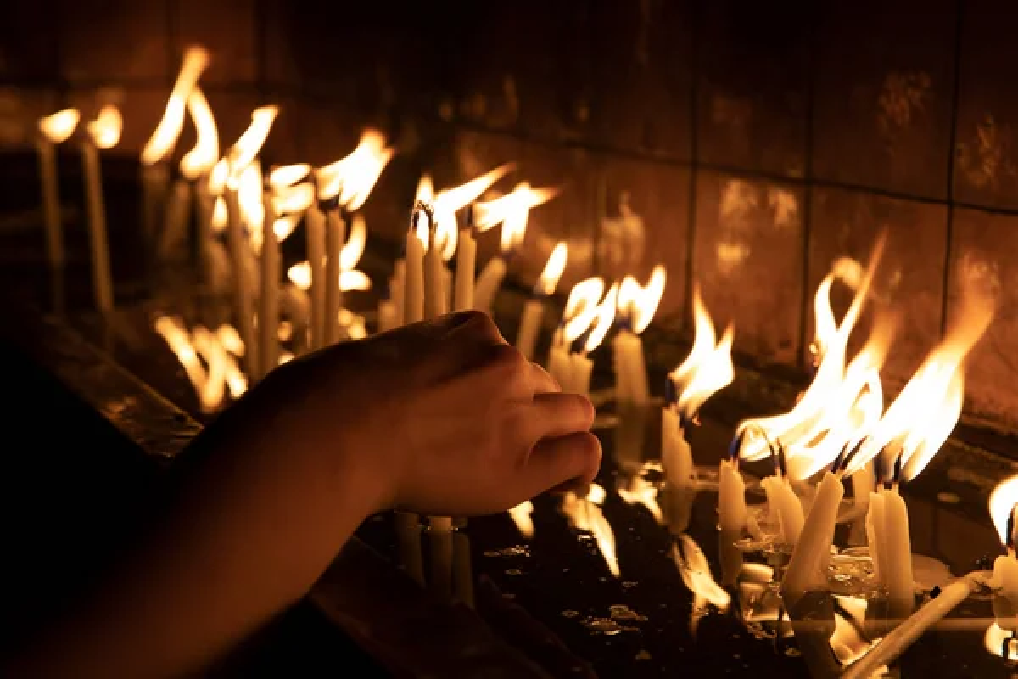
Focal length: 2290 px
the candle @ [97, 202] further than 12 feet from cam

no

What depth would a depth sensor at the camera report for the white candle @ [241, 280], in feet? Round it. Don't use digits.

four feet

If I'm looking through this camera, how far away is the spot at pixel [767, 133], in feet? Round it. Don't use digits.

four feet

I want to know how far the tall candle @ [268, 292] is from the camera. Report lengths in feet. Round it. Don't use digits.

four feet

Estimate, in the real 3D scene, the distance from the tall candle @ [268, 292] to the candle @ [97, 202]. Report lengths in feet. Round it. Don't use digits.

one foot

